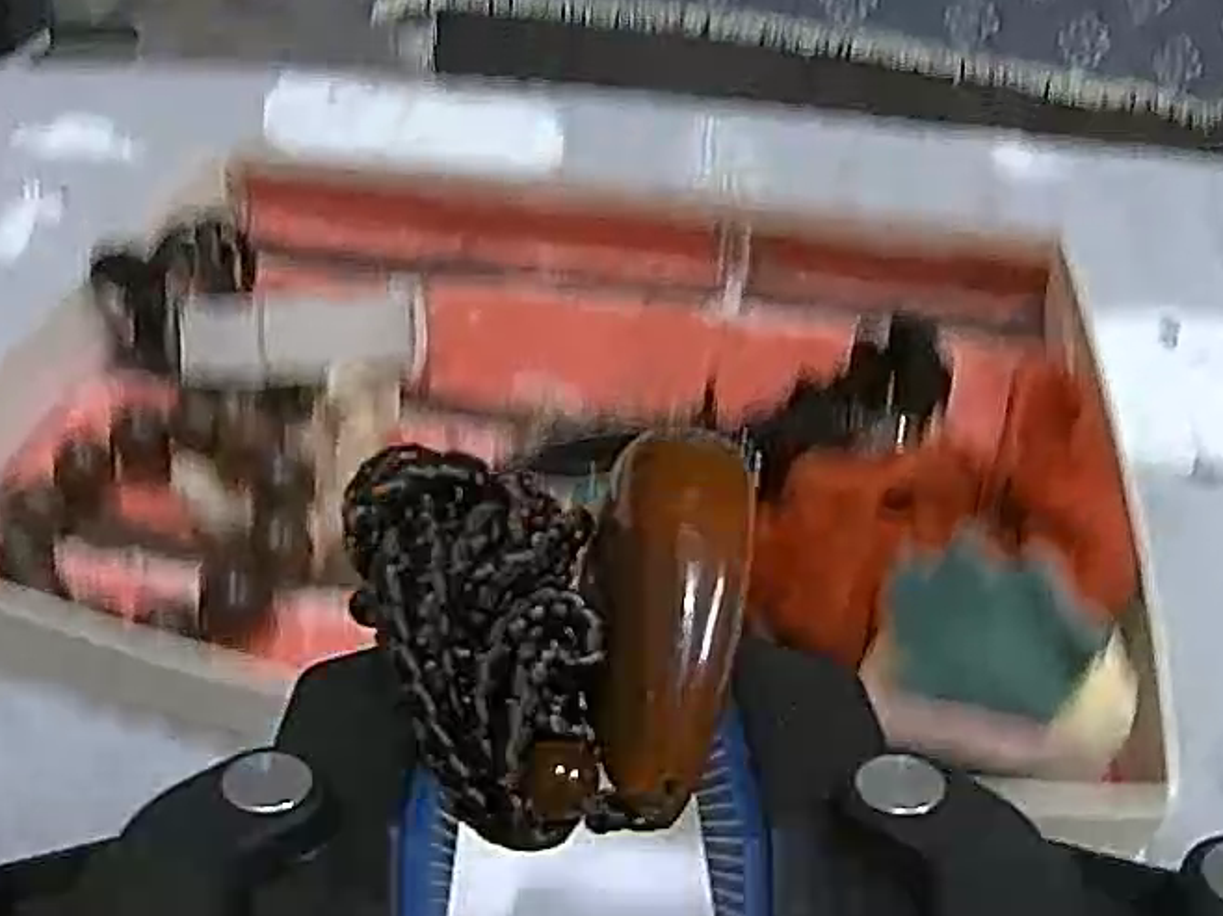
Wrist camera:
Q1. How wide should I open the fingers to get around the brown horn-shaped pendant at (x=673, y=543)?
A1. Approx. 0.4 in

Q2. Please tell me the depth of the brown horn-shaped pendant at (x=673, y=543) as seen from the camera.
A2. Approx. 3.7 in

